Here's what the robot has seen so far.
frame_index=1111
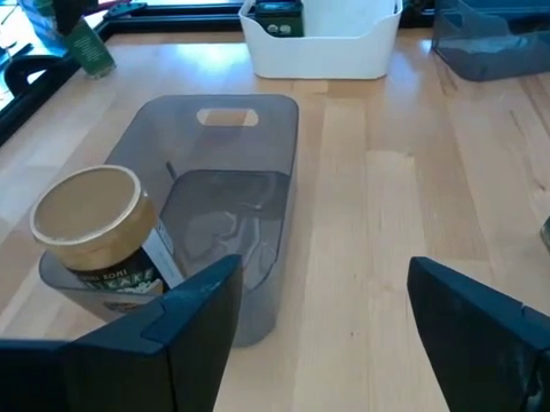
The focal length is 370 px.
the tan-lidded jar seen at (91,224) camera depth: 21.2 cm
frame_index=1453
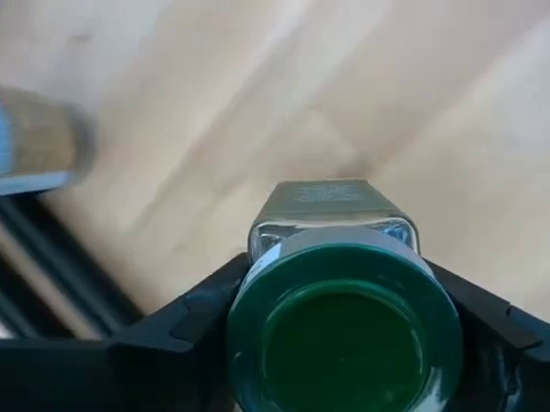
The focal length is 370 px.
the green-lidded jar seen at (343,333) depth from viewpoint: 6.7 cm
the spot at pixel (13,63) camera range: 24.0 cm
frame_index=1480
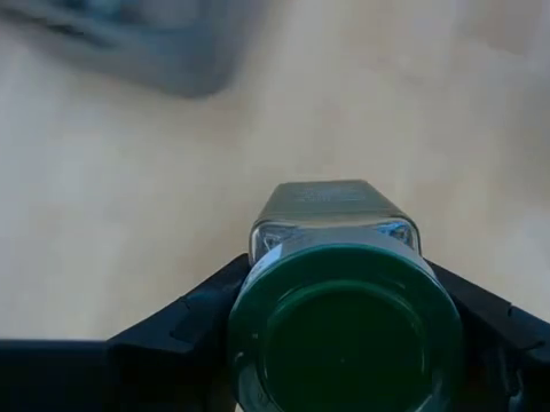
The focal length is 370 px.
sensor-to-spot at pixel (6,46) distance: 20.8 cm
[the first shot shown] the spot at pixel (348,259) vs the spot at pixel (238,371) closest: the spot at pixel (238,371)
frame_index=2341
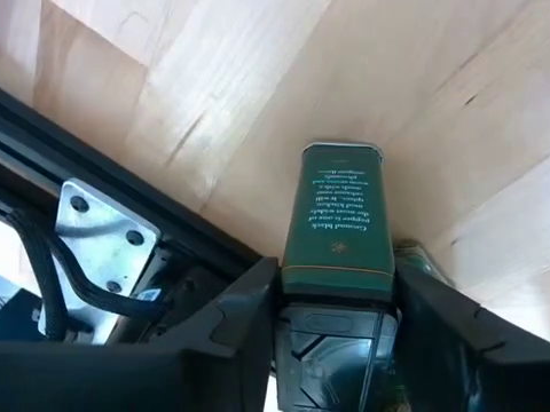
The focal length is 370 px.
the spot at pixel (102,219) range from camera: 19.0 cm
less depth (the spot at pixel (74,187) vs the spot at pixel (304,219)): the spot at pixel (304,219)
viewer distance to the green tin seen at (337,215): 10.5 cm
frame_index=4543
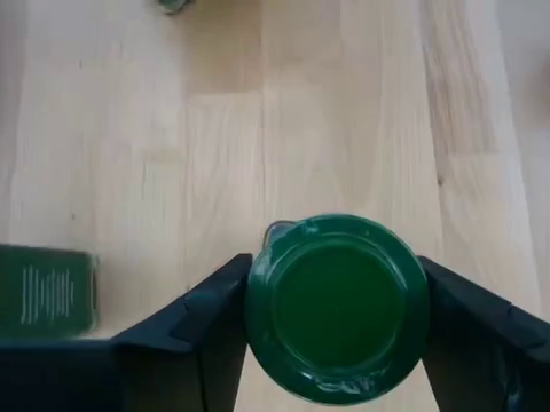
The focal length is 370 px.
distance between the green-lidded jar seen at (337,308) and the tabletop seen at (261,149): 13.1 cm
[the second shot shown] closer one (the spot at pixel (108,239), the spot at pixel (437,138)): the spot at pixel (437,138)
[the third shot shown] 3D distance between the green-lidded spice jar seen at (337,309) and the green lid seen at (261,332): 1.5 cm
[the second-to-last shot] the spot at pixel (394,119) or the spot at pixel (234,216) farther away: the spot at pixel (234,216)
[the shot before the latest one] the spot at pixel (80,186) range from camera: 18.1 cm
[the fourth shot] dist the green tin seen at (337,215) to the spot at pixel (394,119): 5.7 cm
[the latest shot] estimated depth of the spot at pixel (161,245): 19.3 cm
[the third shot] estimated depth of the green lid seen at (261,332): 6.9 cm
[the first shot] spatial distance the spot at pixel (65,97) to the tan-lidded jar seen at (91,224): 40.8 cm
